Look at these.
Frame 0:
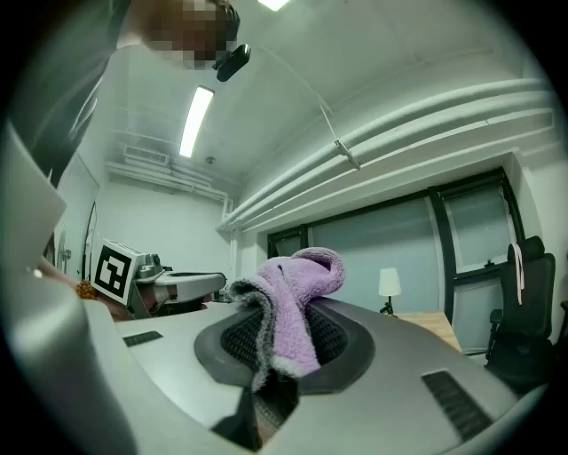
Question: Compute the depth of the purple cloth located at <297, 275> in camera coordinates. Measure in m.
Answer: About 0.09 m.

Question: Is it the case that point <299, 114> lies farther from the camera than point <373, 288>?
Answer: Yep.

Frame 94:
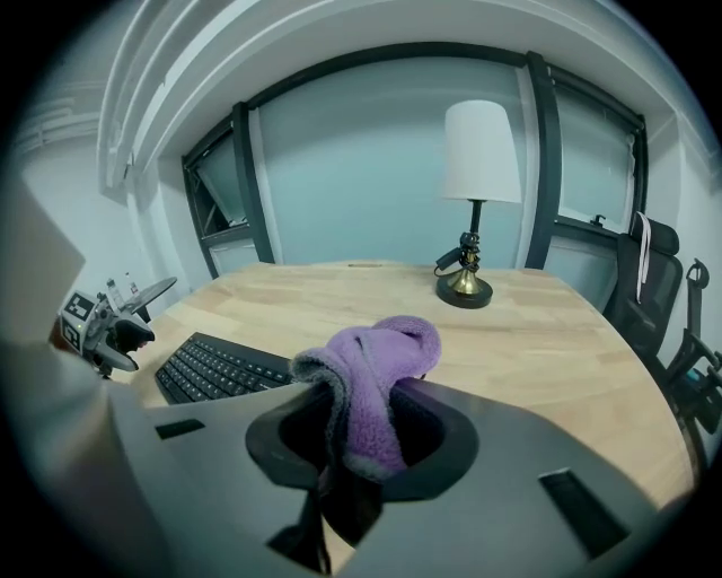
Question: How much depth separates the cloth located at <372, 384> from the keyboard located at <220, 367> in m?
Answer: About 0.12 m.

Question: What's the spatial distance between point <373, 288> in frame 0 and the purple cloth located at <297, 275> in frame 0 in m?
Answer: About 1.61 m.

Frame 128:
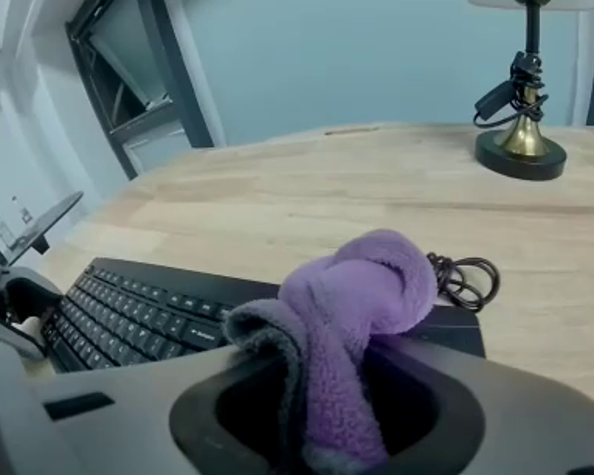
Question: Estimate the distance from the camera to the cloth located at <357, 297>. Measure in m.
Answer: About 0.09 m.

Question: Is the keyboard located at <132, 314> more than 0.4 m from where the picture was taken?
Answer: Nope.

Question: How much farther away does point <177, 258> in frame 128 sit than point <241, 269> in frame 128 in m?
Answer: About 0.04 m.

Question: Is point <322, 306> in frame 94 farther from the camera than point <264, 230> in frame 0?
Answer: Nope.

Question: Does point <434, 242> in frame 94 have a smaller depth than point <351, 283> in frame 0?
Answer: Yep.

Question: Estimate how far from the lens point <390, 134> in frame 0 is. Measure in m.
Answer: About 0.72 m.

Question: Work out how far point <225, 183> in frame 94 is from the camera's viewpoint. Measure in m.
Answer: About 1.11 m.

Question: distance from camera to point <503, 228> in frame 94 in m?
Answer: About 0.68 m.

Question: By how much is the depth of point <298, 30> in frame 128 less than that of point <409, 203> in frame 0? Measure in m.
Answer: 0.44 m.

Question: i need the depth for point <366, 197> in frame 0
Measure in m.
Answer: About 1.17 m.

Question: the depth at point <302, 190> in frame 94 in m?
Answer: About 0.89 m.

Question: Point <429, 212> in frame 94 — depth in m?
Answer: About 0.77 m.

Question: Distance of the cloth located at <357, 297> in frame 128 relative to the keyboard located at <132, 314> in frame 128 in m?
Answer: About 0.20 m.

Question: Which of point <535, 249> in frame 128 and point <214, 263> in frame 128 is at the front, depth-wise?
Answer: Point <535, 249> in frame 128.

